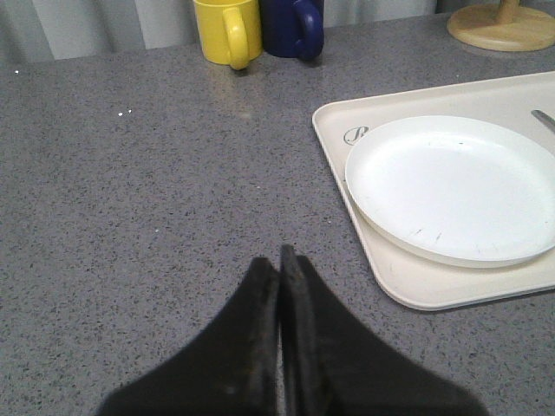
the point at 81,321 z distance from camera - 11.9 inches.
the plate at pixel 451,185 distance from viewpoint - 15.0 inches.
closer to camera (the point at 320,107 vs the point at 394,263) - The point at 394,263.
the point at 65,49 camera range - 25.0 inches.
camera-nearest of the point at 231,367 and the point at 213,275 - The point at 231,367.
